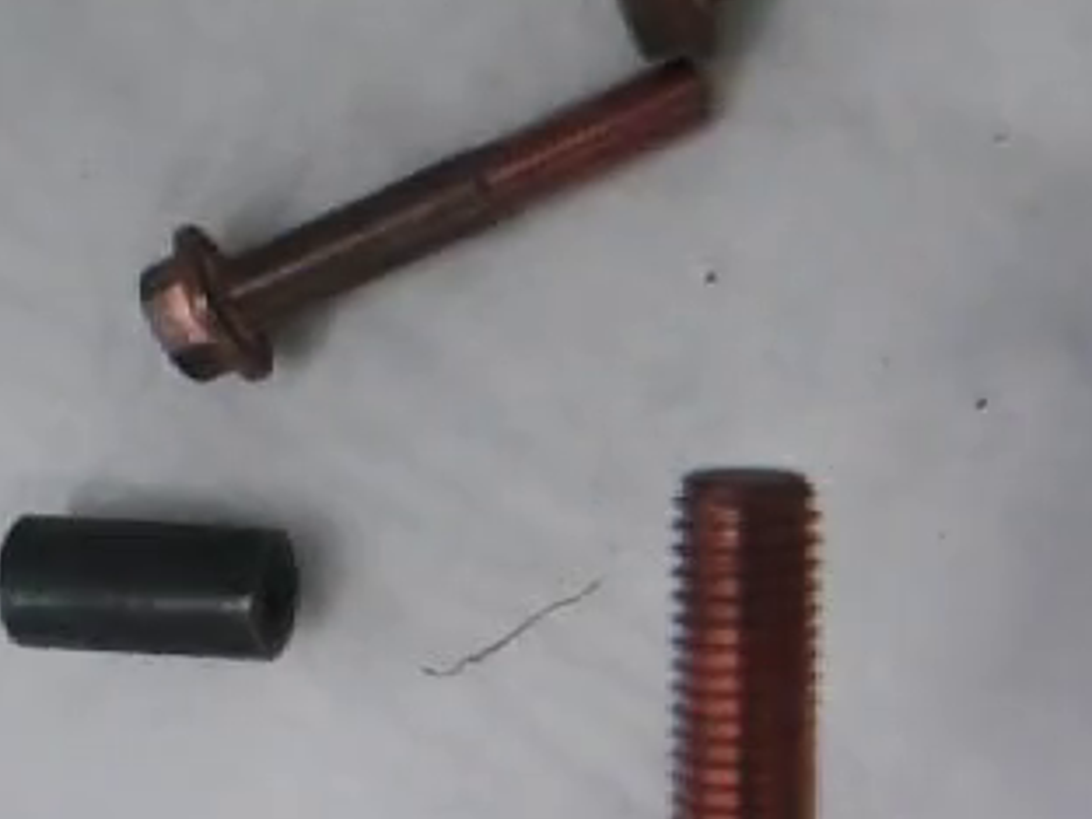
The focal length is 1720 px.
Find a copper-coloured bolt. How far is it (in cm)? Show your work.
Position in the image: (218, 306)
Endpoints: (153, 326), (617, 167)
Apparent size = sqrt((617 - 153)^2 + (326 - 167)^2) = 490 px
Real size: about 5.8 cm
Distance from the camera = focal length * real size / apparent size = 1720 * 5.8 / 490 = 20.4 cm
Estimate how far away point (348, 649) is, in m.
0.228
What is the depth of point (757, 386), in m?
0.218
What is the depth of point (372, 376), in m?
0.220
